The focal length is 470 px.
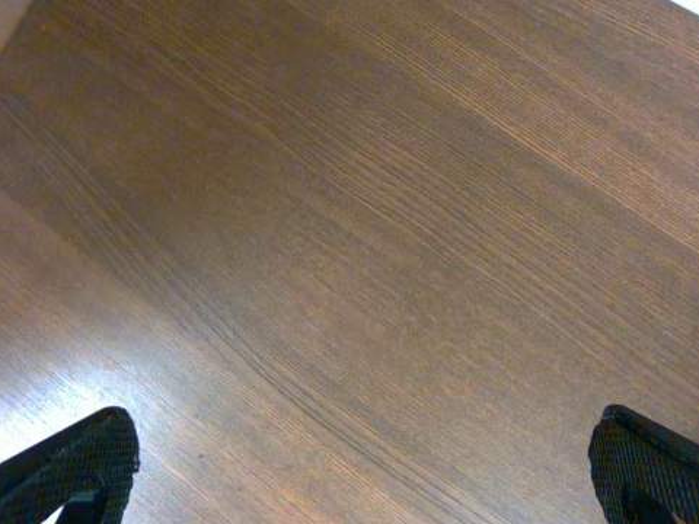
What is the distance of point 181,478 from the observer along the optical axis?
0.393 metres

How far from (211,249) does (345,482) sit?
0.216 meters

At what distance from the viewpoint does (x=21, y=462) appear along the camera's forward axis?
0.071 metres

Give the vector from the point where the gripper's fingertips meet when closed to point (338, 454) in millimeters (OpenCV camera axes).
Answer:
(-12, 117, 274)

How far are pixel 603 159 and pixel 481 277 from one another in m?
0.128

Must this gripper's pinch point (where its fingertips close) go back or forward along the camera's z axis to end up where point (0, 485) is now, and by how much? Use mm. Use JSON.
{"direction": "back", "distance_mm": 30}

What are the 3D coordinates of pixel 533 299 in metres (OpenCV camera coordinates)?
(0.139, 0.028, 0.349)

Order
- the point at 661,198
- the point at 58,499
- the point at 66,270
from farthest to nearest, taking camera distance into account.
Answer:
the point at 66,270, the point at 661,198, the point at 58,499

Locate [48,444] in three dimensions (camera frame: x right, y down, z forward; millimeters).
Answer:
(-48, 29, 77)

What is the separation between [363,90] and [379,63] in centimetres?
2.6

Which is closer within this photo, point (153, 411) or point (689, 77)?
point (689, 77)

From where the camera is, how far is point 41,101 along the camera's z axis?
43.9cm

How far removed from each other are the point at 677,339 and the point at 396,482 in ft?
0.765

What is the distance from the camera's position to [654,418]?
12.91 inches

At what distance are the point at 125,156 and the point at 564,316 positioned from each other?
38.6 cm

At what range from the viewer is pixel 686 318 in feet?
1.076

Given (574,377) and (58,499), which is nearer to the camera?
(58,499)

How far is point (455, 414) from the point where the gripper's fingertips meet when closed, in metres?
0.282

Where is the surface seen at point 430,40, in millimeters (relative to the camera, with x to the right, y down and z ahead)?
(65, -178, 376)

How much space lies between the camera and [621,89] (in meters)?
0.346

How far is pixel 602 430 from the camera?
0.296 ft

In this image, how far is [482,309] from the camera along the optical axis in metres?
0.356

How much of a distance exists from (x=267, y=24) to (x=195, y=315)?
25.3 centimetres

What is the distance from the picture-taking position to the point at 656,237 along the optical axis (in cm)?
33.5

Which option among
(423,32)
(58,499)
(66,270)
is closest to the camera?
(58,499)

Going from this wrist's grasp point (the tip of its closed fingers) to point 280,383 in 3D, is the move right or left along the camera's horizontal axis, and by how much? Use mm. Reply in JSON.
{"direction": "left", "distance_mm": 59}

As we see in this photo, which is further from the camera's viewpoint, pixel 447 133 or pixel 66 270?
pixel 66 270
